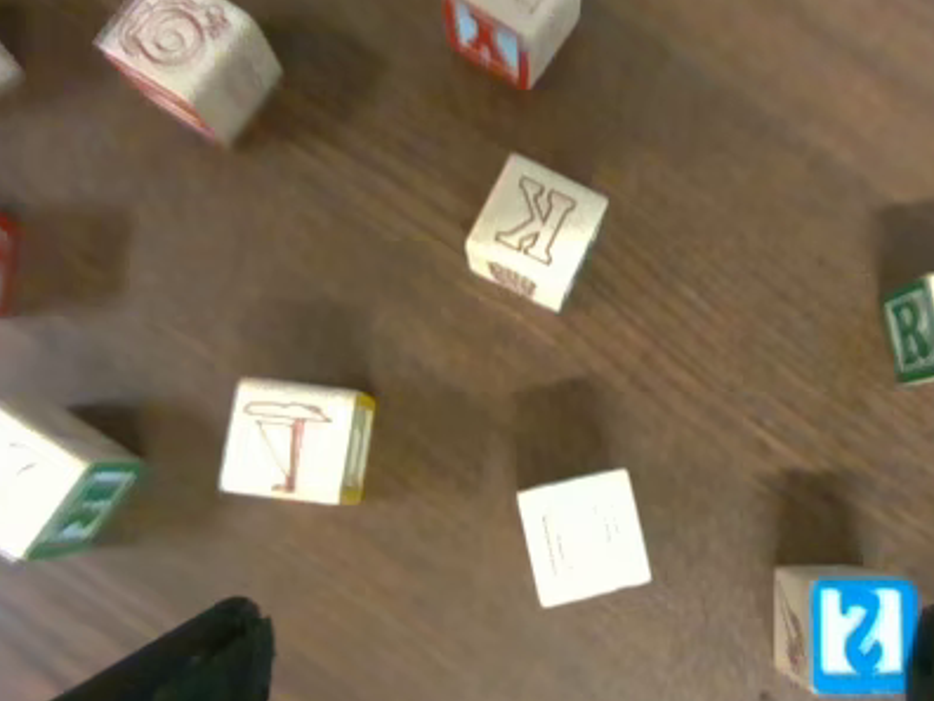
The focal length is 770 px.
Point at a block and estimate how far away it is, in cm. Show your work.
Pixel: (185, 46)
Opposite edges: (155, 103), (232, 4)
Size in the image = sqrt((232 - 155)^2 + (103 - 4)^2) = 125 px
Actual size: about 3.5 cm
Depth = focal length * actual size / size in the image = 770 * 3.5 / 125 = 21.6 cm
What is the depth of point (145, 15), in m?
0.21
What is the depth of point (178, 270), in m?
0.23
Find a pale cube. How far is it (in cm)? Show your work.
Pixel: (300, 423)
Opposite edges: (291, 498), (305, 386)
Size in the image = sqrt((305 - 291)^2 + (498 - 386)^2) = 113 px
Actual size: about 2.9 cm
Depth = focal length * actual size / size in the image = 770 * 2.9 / 113 = 19.8 cm
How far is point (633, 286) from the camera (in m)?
0.25
